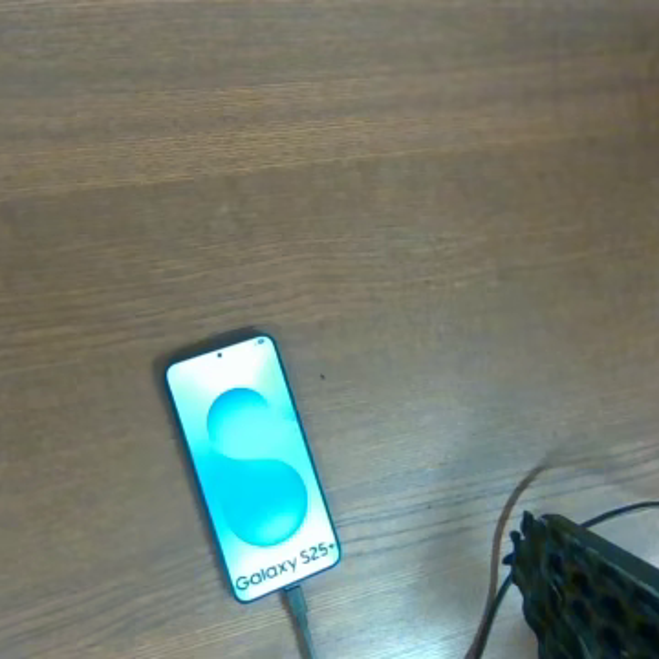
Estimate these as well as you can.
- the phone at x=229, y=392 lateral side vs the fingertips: Left.
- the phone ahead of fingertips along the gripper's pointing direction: 25cm.
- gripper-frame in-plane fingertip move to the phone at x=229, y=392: Left: 2cm, down: 13cm.
